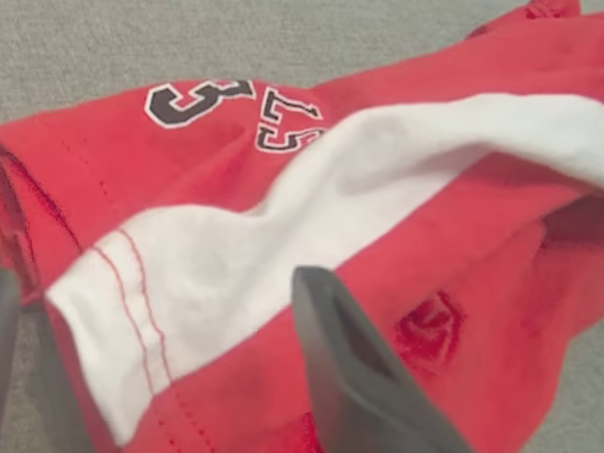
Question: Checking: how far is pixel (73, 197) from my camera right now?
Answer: 14.5 cm.

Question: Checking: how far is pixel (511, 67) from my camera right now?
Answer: 21.8 cm.

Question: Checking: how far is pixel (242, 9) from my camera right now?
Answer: 24.8 cm.

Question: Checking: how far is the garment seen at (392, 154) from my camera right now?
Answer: 15.6 cm.

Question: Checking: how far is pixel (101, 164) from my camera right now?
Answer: 15.4 cm.

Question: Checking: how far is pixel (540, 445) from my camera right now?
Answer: 21.3 cm.

